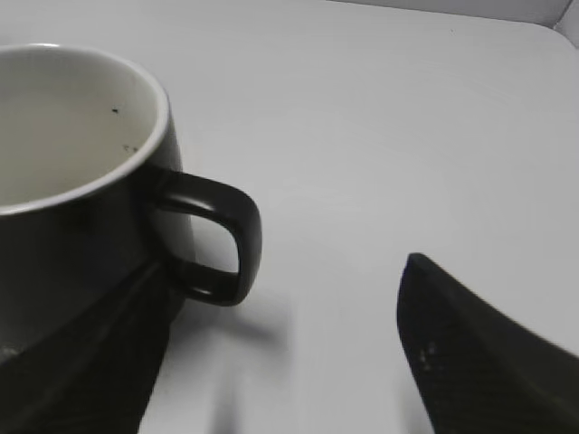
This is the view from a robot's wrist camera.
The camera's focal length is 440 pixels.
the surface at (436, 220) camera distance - 24 cm
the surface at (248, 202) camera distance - 14 cm
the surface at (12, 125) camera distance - 16 cm
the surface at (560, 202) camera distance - 26 cm
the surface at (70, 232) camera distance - 11 cm
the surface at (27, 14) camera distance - 33 cm
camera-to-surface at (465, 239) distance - 23 cm
